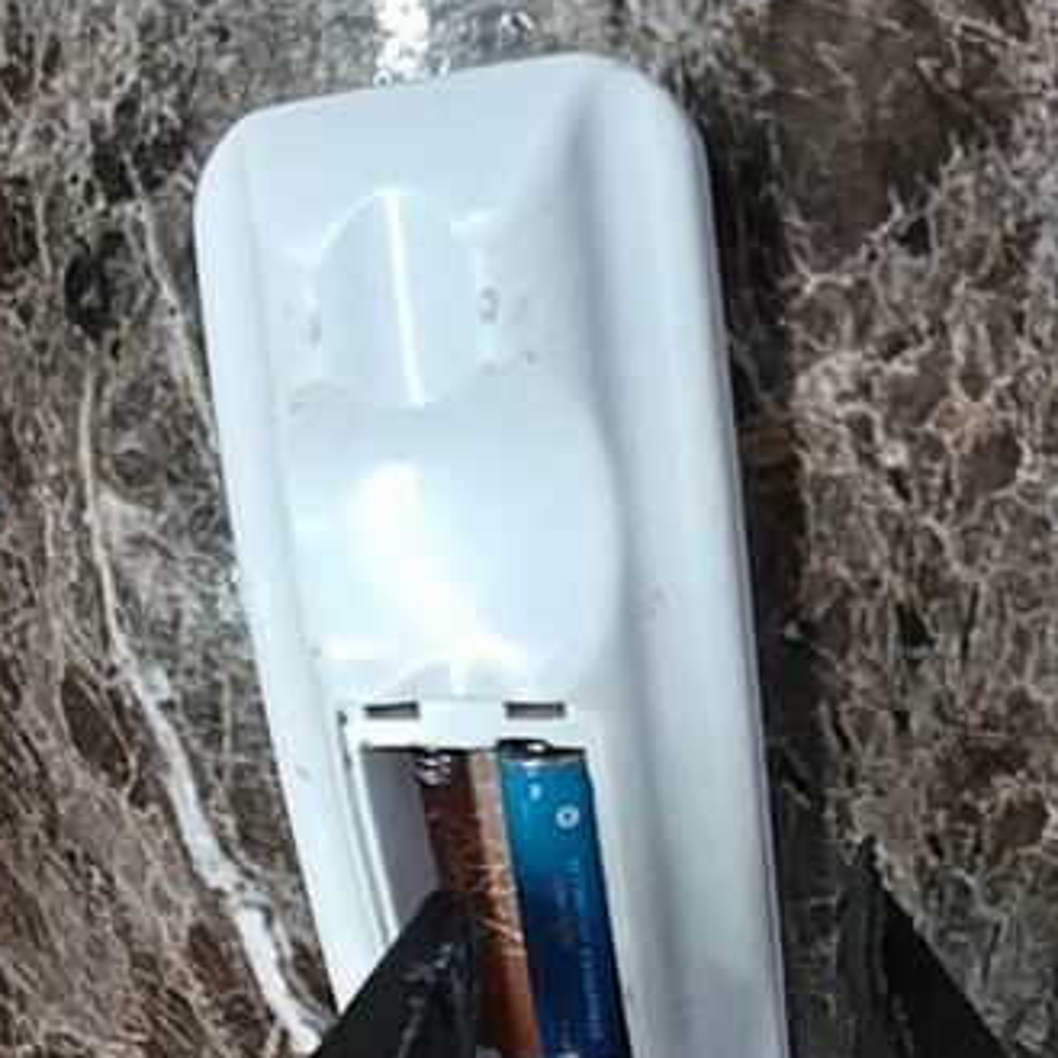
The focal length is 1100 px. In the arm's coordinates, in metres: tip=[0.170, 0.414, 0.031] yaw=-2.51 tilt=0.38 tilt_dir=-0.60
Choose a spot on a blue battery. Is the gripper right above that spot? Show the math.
Blue battery: at (548, 802)
Where the gripper would land: (657, 931)
Error right in the image ≈ -0.010 m
Error up in the image ≈ 0.013 m
Image right, in the arm's axes = (cos(yaw), sin(yaw)) = (cos(-2.51), sin(-2.51)) = (-0.807, -0.590)
Image up, in the arm's axes = (-sin(yaw), cos(yaw)) = (0.590, -0.807)
Move = error right × image right + error up × image up = -0.010 × (-0.807, -0.590) + 0.013 × (0.590, -0.807) = (0.016, -0.005) m
Target = tip + move = (0.170, 0.414) + (0.016, -0.005) = (0.186, 0.409) m
Distance to move = √(0.016² + (-0.005)²) = 0.017 m
Lined up (within 0.02 m)? 0.017 < 0.02, so yes
